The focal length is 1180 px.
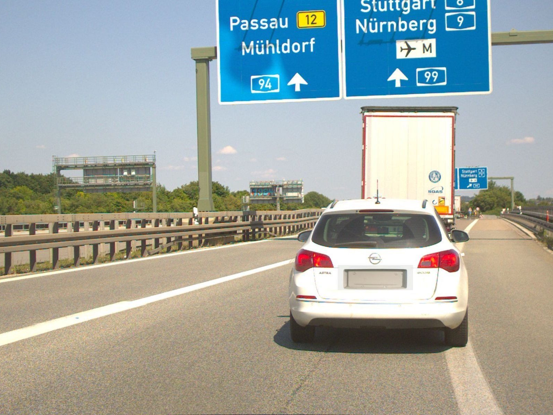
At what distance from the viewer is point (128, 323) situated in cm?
1398

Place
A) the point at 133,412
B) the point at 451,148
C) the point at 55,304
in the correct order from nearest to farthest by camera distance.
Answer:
the point at 133,412
the point at 55,304
the point at 451,148

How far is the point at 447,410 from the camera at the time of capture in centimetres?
858

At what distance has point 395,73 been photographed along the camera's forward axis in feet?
140

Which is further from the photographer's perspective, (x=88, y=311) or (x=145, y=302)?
(x=145, y=302)

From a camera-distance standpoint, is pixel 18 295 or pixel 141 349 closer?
pixel 141 349

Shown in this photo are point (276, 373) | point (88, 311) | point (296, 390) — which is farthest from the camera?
point (88, 311)

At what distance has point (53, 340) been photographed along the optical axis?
12.1 metres

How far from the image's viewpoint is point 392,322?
10.8 meters

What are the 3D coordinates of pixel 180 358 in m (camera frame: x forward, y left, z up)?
(10.99, 0.89, -1.39)

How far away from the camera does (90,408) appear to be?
329 inches

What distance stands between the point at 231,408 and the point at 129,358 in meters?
2.59

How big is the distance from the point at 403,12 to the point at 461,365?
32.9m

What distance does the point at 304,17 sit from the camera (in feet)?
142

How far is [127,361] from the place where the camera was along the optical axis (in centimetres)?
1074

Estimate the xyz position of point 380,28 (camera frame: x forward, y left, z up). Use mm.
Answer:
(42763, -3739, 6412)

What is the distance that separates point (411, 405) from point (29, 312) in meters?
7.80

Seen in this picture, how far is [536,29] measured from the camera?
137 feet

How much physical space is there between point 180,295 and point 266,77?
26017 mm

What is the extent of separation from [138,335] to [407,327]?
353 centimetres

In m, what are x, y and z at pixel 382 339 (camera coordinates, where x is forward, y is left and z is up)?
(11.18, -1.00, -1.23)

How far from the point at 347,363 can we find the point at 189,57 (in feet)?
110

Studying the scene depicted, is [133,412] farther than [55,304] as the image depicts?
No
